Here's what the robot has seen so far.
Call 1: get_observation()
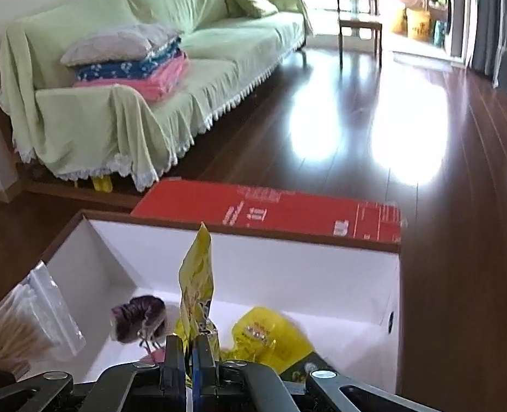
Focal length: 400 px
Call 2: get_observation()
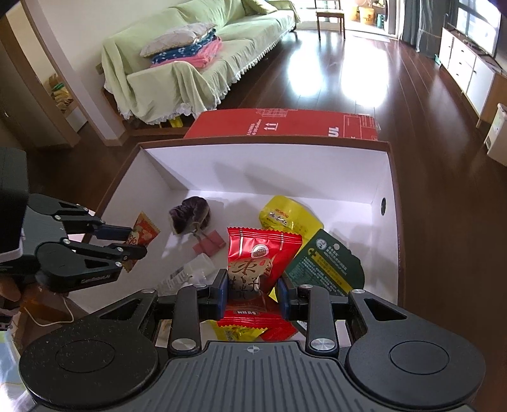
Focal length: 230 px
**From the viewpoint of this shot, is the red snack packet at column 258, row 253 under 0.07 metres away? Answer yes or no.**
No

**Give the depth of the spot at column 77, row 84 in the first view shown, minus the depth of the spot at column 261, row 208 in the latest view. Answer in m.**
1.33 metres

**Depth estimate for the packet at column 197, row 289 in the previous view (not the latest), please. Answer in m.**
Approx. 0.13 metres

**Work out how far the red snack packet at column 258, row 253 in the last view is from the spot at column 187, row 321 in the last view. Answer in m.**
Approx. 0.06 metres

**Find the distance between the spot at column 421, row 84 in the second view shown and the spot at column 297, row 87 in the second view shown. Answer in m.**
Approx. 1.29 metres

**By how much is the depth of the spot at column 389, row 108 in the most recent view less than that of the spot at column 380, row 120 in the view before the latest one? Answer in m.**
1.00 metres

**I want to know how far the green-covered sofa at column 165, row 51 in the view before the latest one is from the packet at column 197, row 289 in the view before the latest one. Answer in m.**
Approx. 1.86 metres

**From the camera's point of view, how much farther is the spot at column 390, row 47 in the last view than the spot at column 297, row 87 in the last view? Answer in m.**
Approx. 0.42 metres

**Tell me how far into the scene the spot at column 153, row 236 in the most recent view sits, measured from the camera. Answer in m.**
Approx. 0.26 metres

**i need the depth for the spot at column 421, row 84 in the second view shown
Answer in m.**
Approx. 1.58 metres

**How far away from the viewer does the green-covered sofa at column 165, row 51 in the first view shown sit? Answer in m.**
Approx. 1.79 metres

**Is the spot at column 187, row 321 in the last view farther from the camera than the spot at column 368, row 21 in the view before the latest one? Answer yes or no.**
No

